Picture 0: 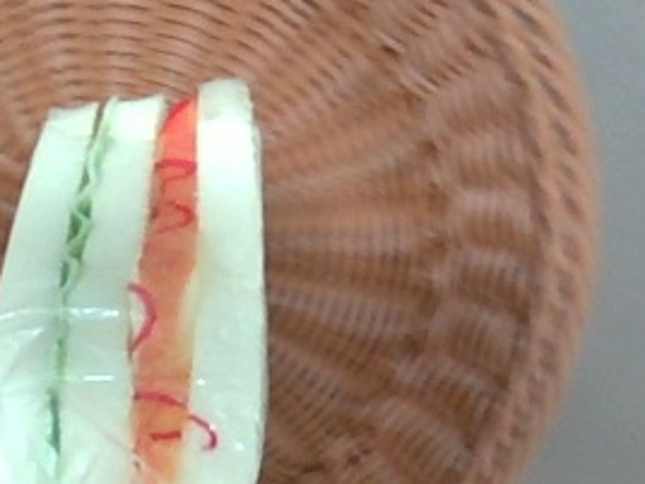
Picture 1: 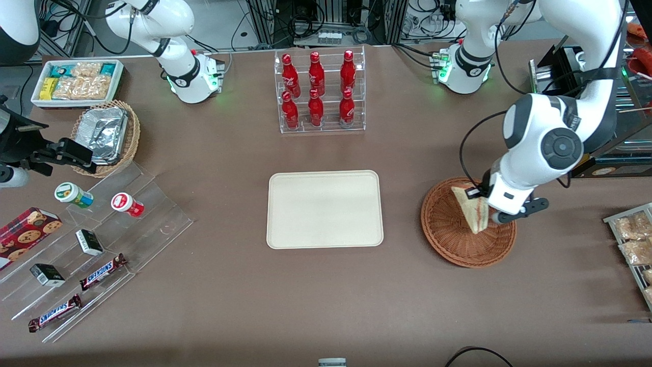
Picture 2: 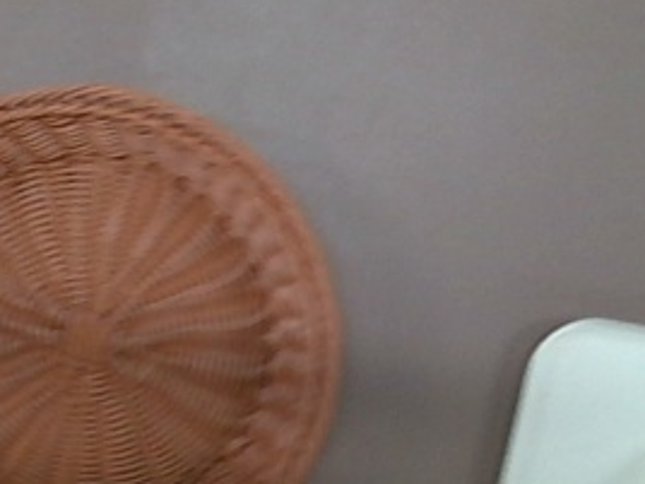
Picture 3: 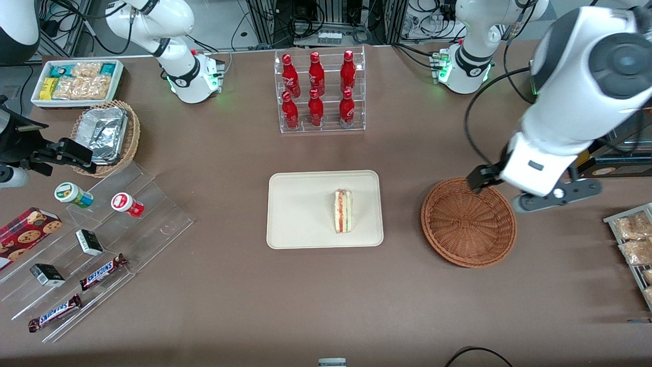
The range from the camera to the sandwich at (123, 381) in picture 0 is 156 mm.
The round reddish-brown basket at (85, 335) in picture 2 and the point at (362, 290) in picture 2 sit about 170 mm from each other.
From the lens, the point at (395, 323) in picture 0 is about 332 mm away.
